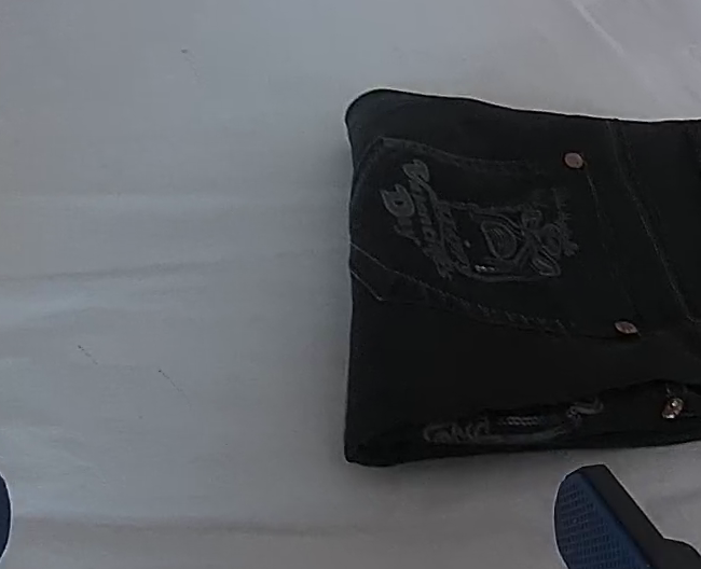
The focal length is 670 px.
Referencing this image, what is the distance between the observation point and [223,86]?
1.638 feet

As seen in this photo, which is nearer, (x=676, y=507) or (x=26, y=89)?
(x=676, y=507)

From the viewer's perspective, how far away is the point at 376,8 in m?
0.634

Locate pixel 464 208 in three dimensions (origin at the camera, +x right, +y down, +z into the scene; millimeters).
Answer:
(54, -36, 315)

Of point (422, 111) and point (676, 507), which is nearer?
point (676, 507)

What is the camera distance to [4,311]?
303mm

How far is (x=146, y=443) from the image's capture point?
0.249 m

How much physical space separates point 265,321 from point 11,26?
0.574 m

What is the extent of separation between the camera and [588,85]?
51.1cm

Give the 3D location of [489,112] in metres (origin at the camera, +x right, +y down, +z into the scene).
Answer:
(0.083, -0.101, 0.386)

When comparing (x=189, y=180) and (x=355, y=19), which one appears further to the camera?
(x=355, y=19)

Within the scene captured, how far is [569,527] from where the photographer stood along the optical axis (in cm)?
11.0

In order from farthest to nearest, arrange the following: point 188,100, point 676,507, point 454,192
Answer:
point 188,100 > point 454,192 > point 676,507

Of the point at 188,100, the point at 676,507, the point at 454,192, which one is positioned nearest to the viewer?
the point at 676,507

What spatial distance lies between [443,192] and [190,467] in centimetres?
17.1

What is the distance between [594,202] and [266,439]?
0.205 m

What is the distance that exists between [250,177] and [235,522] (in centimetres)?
22.7

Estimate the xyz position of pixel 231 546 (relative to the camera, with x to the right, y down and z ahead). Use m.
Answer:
(-0.040, 0.090, 0.218)

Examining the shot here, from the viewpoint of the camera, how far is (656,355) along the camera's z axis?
25.1 cm

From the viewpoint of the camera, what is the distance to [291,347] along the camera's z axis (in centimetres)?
29.2

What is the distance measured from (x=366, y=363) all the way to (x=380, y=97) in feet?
0.658

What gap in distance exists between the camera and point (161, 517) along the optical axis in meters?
0.225
